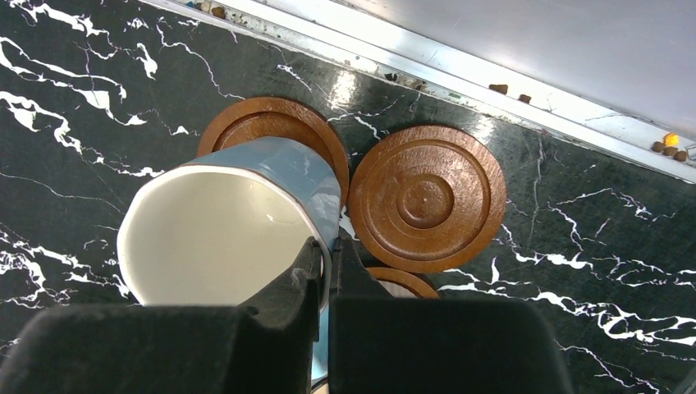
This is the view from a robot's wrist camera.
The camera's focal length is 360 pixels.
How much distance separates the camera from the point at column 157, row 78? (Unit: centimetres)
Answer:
24.5 cm
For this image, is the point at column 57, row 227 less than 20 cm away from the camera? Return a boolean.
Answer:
false
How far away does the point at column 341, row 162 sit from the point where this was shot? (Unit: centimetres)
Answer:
24.3 cm
